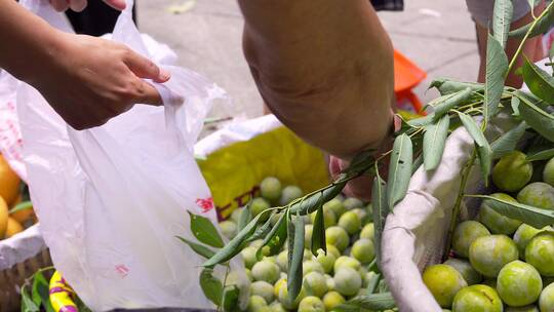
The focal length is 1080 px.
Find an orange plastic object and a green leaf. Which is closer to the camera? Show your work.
Orange plastic object: pixel (407, 80), depth ≈ 212.5 cm
Green leaf: pixel (379, 211), depth ≈ 111.1 cm
Comparison: 111.1 < 212.5
Closer: green leaf
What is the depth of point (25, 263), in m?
1.62
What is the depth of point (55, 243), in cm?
150.6
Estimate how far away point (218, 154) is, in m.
1.81
